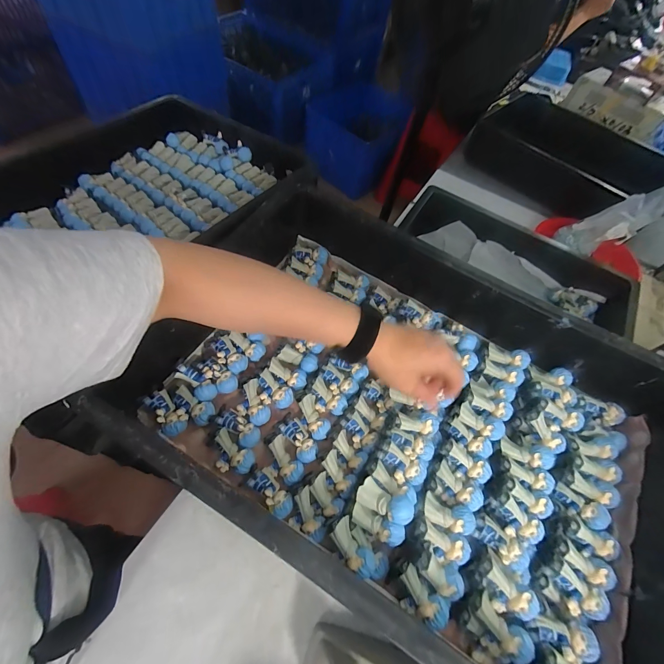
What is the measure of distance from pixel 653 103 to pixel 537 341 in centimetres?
102.2

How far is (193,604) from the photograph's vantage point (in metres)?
0.39

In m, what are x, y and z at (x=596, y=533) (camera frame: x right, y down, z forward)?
(0.288, 0.221, 0.363)

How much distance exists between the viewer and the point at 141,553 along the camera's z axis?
1.323 ft

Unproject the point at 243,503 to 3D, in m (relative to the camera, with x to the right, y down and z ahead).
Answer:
(-0.074, 0.141, 0.263)

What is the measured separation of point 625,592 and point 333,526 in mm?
294

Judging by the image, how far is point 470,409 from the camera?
412mm

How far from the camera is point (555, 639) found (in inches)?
12.21

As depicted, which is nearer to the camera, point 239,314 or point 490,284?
point 239,314

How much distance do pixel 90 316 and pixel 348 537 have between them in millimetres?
303

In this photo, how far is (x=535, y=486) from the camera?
381 millimetres

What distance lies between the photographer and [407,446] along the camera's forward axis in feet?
1.24

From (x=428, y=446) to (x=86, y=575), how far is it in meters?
0.42

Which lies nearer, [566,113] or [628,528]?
[628,528]

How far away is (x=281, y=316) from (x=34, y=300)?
166mm

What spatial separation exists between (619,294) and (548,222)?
25.2 cm

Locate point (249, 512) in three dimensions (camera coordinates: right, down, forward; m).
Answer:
(-0.068, 0.147, 0.260)

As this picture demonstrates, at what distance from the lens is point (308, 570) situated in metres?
0.25

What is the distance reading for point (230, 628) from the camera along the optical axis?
1.262 feet

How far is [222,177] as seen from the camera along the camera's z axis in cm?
60.9

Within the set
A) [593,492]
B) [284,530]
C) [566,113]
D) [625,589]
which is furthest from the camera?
[566,113]

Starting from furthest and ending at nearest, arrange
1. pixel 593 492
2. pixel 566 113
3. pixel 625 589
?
pixel 566 113, pixel 593 492, pixel 625 589

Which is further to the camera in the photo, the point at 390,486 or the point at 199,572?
the point at 199,572
